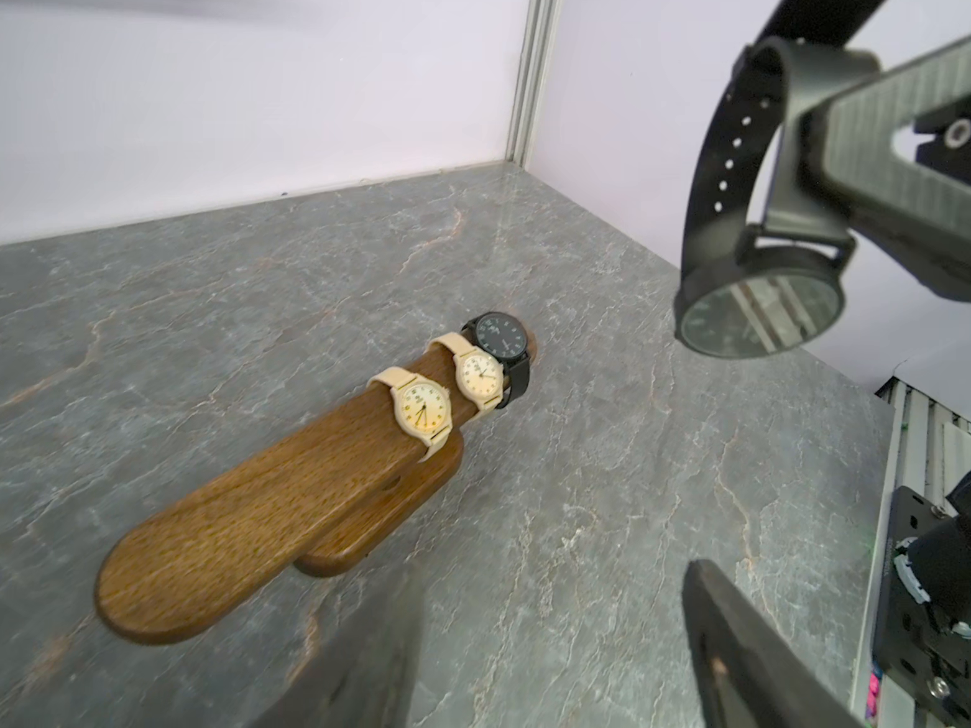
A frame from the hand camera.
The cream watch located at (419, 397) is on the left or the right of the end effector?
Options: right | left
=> left
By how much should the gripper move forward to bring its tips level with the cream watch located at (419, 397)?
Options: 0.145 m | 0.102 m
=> 0.145 m
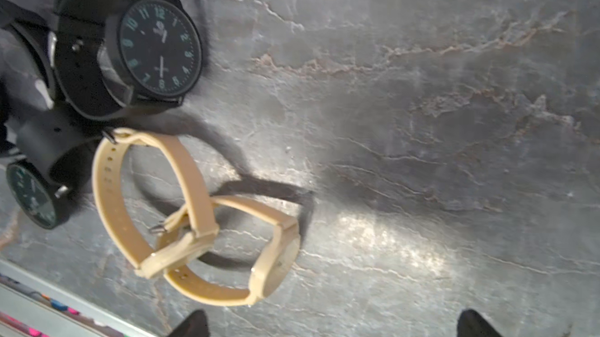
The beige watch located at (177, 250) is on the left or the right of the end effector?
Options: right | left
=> left
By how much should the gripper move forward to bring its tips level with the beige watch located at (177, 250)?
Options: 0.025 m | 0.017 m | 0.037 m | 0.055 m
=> 0.037 m
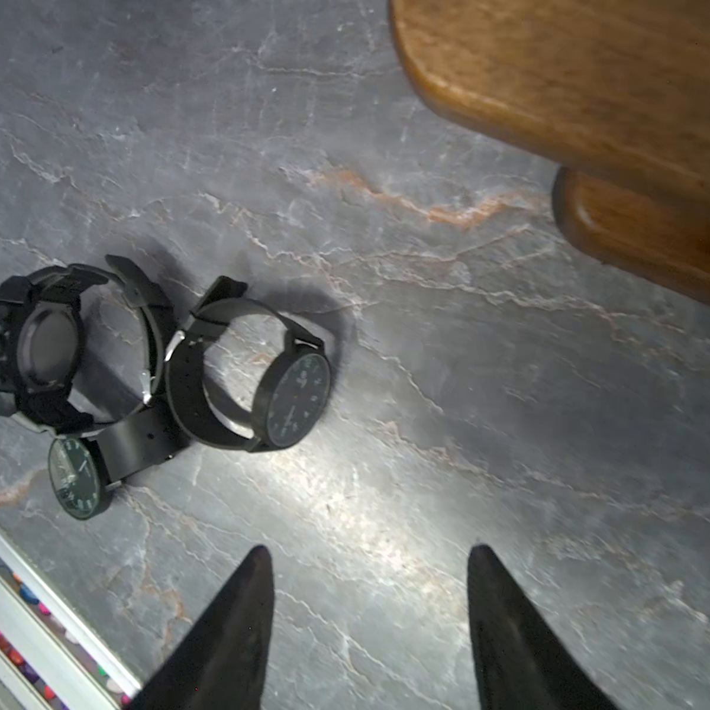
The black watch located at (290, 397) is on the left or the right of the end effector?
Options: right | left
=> left
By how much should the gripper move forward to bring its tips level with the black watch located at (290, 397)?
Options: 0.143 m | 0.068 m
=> 0.068 m
